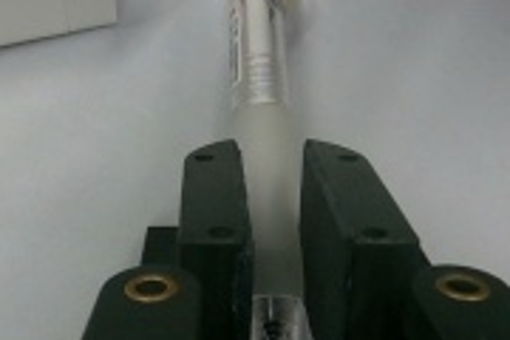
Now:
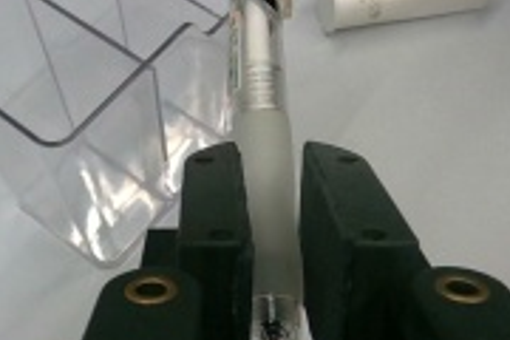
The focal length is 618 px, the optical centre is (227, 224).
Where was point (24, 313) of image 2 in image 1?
out of view
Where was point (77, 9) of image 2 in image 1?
out of view
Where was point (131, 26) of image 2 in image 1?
out of view
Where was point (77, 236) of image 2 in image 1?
out of view
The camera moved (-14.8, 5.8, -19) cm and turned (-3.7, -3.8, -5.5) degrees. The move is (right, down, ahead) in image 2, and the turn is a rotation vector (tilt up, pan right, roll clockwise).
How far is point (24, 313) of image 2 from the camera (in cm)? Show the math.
Same point in image 1: out of view, so can't triangulate
Estimated depth ≈ 26.2 cm
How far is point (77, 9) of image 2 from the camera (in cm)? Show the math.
Same point in image 1: out of view, so can't triangulate
Estimated depth ≈ 23.8 cm
